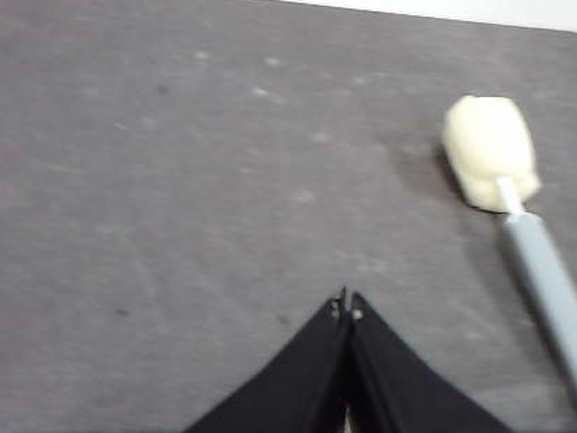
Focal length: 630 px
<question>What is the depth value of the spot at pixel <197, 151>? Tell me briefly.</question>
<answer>Its depth is about 41.6 centimetres.</answer>
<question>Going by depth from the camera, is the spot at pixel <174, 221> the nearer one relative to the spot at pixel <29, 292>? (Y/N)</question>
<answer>N</answer>
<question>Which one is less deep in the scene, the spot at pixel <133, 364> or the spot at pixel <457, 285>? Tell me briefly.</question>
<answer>Should be the spot at pixel <133, 364>.</answer>
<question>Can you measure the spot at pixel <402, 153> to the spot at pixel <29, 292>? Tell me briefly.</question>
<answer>Close to 26.4 centimetres.</answer>
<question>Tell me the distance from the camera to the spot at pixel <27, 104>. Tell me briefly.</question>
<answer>43.7 centimetres from the camera.</answer>
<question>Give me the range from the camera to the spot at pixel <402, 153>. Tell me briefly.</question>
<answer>Looks like 45.2 centimetres.</answer>
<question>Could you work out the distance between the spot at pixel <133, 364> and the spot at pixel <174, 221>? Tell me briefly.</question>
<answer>Somewhere around 10.0 centimetres.</answer>
